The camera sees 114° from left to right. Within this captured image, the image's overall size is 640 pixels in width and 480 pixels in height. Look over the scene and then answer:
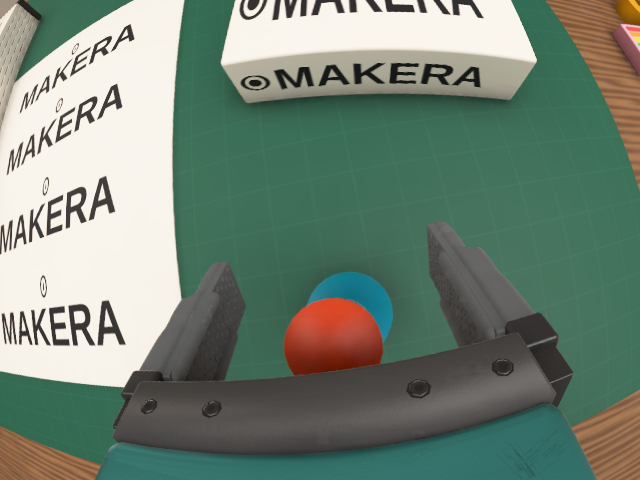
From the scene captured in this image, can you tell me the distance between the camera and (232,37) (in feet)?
0.995

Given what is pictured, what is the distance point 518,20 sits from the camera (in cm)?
26.2

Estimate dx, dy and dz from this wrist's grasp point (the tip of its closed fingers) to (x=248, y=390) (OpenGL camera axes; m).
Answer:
(-0.021, -0.019, 0.089)

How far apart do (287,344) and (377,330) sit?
33 millimetres

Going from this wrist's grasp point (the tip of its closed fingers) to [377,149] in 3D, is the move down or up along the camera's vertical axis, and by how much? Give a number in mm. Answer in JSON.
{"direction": "up", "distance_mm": 118}

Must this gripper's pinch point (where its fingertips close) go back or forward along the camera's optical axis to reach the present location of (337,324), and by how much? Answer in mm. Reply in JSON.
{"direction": "back", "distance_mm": 46}

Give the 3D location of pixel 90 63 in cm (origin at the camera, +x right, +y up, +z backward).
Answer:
(-46.2, 35.5, -46.0)

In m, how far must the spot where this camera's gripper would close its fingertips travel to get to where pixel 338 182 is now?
0.217

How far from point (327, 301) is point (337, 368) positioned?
24 mm

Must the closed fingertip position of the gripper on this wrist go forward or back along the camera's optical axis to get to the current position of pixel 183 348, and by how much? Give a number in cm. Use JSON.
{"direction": "back", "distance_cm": 5.6}

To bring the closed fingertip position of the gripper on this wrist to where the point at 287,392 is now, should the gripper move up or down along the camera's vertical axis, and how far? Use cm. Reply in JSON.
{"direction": "down", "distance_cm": 1.8}

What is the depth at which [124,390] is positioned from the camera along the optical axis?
0.255 ft

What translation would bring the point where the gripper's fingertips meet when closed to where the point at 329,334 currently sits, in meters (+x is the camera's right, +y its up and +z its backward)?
(-0.002, -0.018, 0.047)

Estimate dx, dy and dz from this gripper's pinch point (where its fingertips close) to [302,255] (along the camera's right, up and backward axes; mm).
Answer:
(-24, -3, -195)

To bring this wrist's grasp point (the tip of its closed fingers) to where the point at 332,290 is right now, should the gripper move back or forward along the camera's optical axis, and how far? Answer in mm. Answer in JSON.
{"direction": "forward", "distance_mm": 55}

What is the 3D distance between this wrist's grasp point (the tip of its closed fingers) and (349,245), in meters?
0.192

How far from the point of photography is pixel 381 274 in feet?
1.095

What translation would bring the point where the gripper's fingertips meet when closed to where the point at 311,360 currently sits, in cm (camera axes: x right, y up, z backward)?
(-0.8, -2.8, 4.8)

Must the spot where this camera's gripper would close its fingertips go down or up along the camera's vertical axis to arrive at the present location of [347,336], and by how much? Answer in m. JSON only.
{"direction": "down", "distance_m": 0.019}

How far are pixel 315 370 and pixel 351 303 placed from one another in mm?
27
